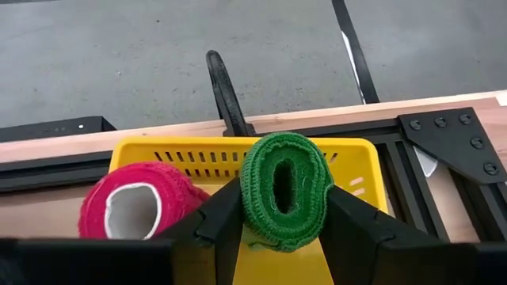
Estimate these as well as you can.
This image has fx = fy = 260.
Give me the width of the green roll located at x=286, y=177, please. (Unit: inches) 1.2 in.
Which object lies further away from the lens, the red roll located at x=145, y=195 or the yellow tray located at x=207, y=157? The yellow tray.
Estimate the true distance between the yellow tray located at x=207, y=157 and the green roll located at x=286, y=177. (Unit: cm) 7.8 cm.
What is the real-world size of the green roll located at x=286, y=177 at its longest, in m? 0.041 m.
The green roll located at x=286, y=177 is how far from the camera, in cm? 9.9 cm.
